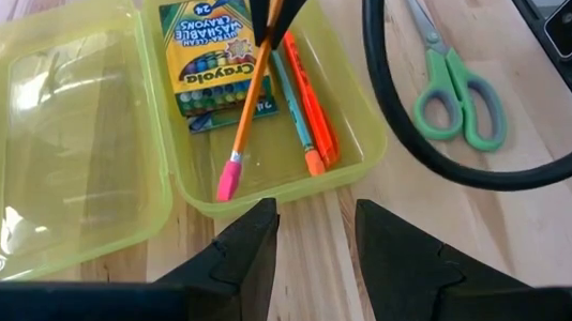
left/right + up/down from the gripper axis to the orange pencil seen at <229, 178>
Left 4.9 cm; down 3.4 cm.

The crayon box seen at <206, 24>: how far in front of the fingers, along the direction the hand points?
20.2 cm.

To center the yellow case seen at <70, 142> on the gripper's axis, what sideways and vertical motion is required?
Left 17.3 cm; down 2.2 cm.

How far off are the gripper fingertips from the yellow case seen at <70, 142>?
22.6 cm.

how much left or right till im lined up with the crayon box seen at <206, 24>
Left 7.9 cm.

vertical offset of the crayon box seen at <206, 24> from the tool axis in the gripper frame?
Up 6.0 cm.

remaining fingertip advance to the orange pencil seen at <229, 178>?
10.8 cm.

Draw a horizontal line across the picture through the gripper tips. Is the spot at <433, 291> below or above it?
Below.

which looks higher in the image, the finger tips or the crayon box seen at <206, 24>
The crayon box seen at <206, 24>.

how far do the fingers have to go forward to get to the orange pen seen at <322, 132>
14.9 cm.

